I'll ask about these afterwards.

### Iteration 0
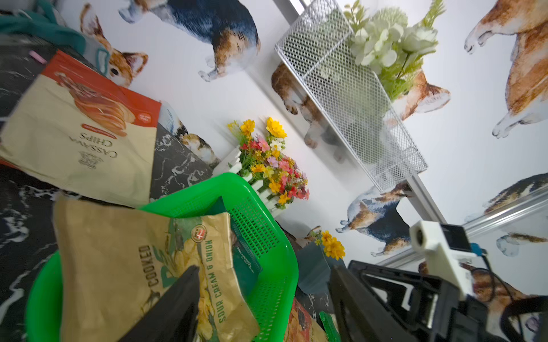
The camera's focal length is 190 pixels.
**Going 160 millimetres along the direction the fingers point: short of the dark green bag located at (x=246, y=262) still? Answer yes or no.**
Yes.

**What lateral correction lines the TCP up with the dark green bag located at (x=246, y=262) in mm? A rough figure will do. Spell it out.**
Left forty-nine millimetres.


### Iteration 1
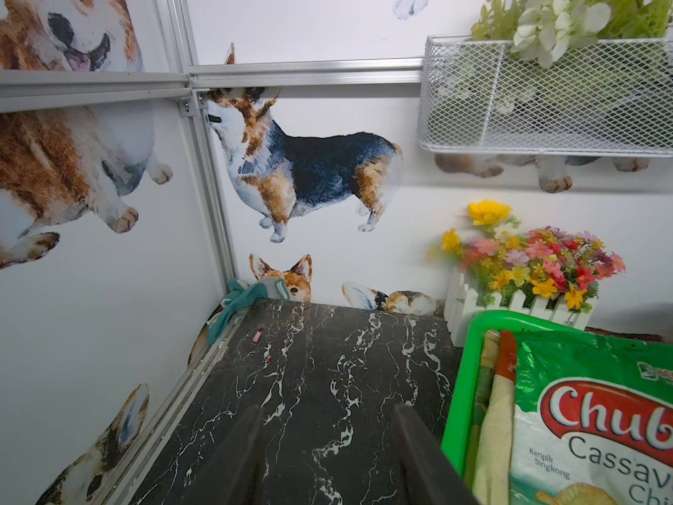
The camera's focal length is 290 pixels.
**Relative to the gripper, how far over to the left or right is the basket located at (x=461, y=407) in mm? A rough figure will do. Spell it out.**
Right one hundred forty-nine millimetres.

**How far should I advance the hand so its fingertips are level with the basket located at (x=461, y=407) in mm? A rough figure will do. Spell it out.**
One hundred sixty-four millimetres.

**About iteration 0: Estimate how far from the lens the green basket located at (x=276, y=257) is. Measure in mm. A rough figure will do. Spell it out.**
Four hundred sixty-five millimetres.


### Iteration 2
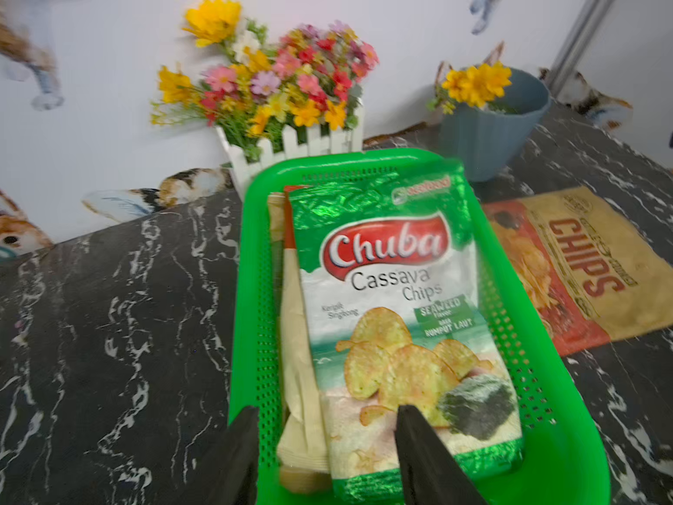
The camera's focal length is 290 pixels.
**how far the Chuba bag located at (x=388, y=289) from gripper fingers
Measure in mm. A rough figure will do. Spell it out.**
Two hundred six millimetres.

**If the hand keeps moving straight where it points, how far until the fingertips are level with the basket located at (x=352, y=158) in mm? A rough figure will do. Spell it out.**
Three hundred thirty-two millimetres.


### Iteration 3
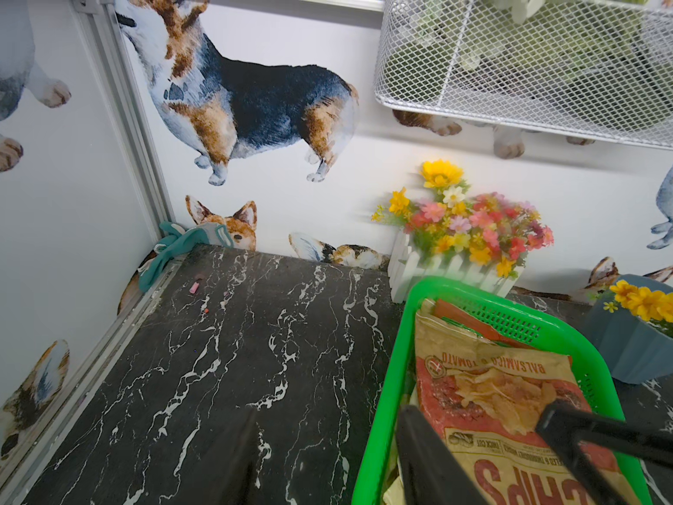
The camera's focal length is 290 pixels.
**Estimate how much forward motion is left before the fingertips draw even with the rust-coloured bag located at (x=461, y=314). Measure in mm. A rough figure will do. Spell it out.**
Two hundred ninety-eight millimetres.

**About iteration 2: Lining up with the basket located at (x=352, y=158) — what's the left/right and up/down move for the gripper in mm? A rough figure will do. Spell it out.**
Right twenty-eight millimetres, up twenty-two millimetres.

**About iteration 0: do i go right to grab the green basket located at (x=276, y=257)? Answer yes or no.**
Yes.

